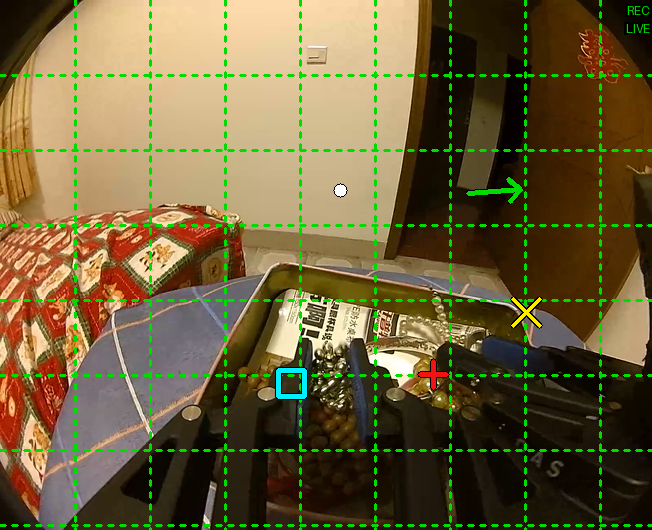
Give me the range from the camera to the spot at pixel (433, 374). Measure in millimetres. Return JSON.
{"answer_mm": 136}
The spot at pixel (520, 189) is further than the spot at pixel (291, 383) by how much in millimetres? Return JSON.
{"answer_mm": 1057}
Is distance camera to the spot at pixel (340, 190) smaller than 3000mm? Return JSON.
{"answer": true}
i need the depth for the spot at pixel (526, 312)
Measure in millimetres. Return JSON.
{"answer_mm": 214}
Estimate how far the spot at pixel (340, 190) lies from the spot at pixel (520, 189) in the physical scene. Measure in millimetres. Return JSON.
{"answer_mm": 1134}
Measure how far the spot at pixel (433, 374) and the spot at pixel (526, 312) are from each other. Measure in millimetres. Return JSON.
{"answer_mm": 175}
